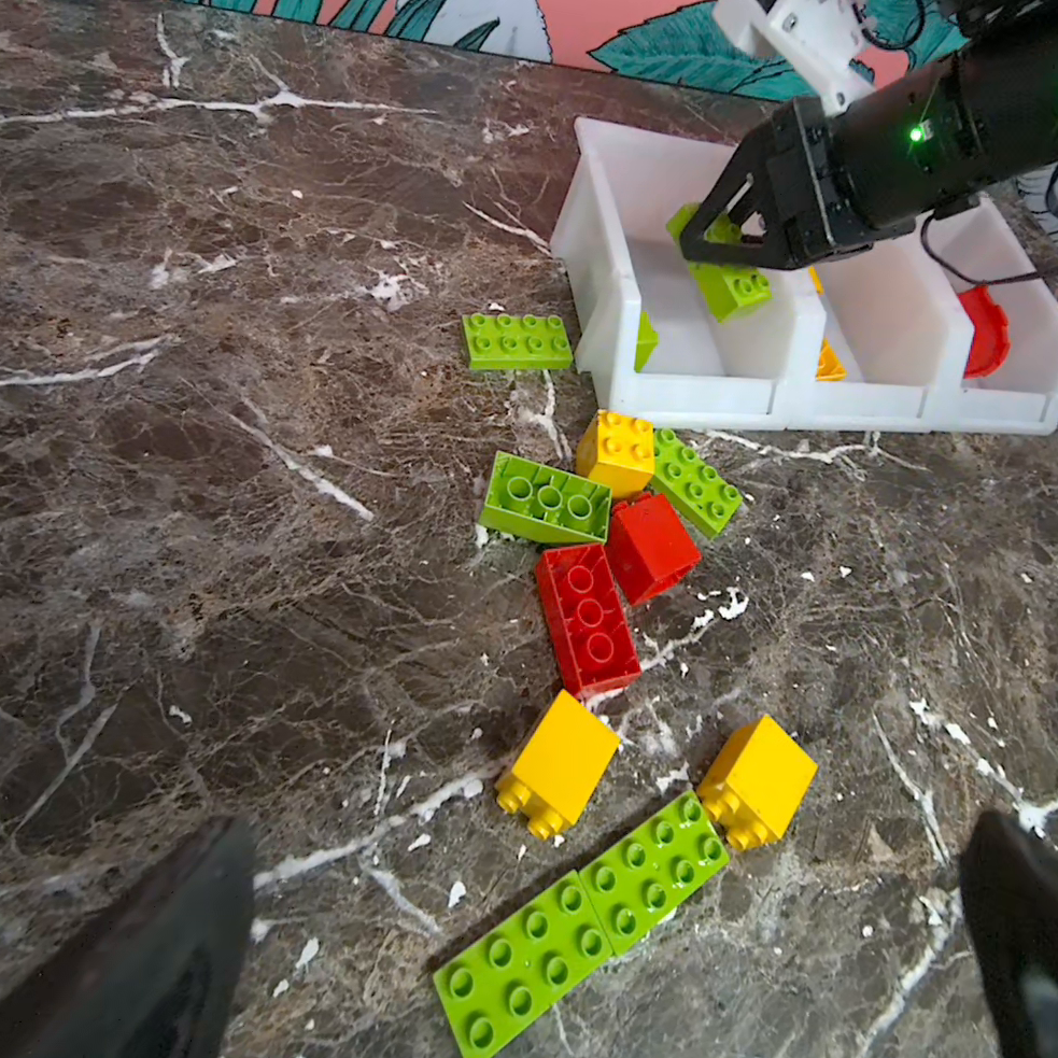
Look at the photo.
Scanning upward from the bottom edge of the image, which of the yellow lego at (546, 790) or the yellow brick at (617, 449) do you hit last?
the yellow brick
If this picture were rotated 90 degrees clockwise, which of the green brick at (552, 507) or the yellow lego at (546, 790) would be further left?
the yellow lego
